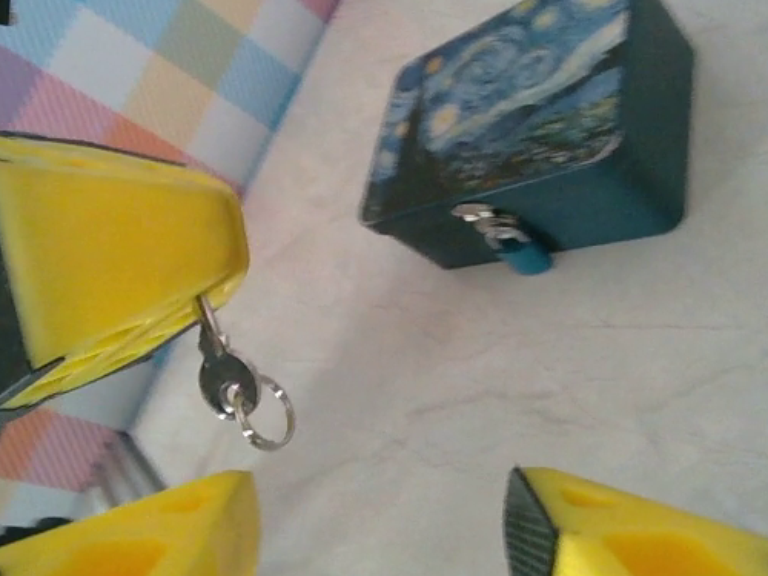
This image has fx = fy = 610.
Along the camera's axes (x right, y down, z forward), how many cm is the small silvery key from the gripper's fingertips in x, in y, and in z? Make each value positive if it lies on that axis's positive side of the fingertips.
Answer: (-3.1, -1.5, 2.4)
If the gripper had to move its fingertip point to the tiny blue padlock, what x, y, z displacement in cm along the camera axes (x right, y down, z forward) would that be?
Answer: (8.6, -4.3, 25.1)
